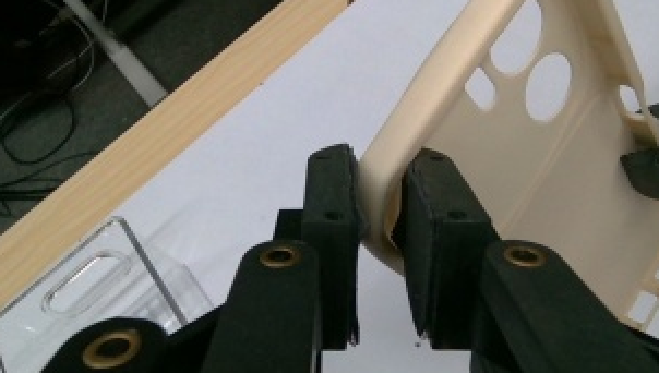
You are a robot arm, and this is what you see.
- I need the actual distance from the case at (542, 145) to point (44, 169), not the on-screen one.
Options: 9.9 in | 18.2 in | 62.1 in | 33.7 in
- 62.1 in
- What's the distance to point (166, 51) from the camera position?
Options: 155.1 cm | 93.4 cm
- 155.1 cm
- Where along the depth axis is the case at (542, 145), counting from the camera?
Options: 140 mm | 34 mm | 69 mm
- 140 mm
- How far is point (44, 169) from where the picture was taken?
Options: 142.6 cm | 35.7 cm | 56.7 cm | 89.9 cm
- 142.6 cm
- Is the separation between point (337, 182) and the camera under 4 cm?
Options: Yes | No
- No
